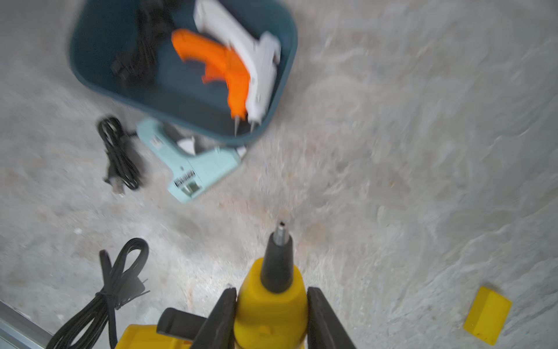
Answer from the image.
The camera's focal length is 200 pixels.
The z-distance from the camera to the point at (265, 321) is 7 cm.
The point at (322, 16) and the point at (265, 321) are 36 cm apart.
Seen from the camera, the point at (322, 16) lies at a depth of 29 cm.
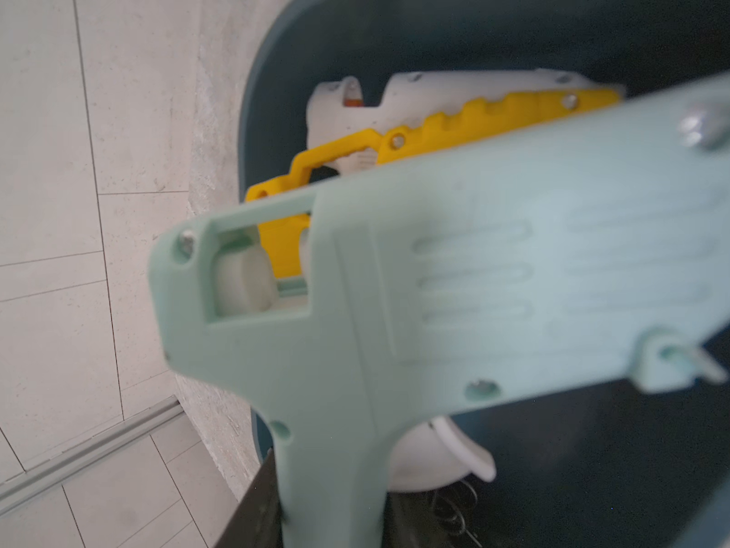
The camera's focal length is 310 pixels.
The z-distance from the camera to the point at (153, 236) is 34 cm.
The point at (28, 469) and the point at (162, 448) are 16 cm apart.
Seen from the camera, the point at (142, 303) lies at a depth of 39 cm.
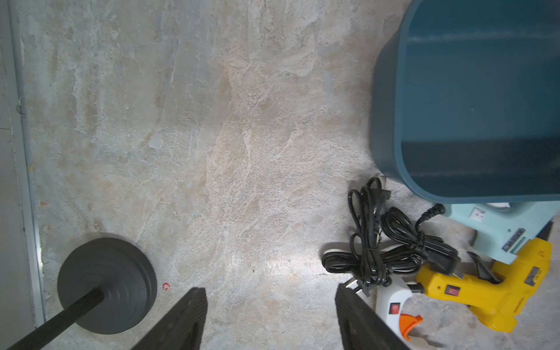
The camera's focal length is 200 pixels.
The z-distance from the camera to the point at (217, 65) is 21 cm.
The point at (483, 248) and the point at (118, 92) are 43 cm apart.
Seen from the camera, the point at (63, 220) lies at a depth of 23 cm.
